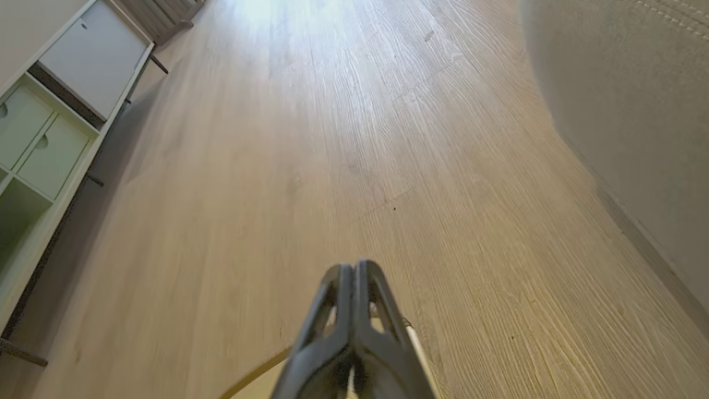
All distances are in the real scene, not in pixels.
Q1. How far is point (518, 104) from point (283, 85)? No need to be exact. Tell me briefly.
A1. About 3 feet.

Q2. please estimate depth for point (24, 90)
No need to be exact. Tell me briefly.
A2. 5 feet.

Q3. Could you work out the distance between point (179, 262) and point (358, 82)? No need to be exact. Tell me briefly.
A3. Close to 2 feet.

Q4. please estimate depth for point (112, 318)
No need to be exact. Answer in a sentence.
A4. Its depth is about 4 feet.

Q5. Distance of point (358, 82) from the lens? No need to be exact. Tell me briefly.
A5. Depth: 4 feet.

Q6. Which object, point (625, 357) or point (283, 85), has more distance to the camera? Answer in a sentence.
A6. Point (283, 85) is the farther one.

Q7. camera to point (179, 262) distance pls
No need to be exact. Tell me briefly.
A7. About 4 feet.

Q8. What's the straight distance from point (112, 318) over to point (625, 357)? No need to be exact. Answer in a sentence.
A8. They're about 4 feet apart.

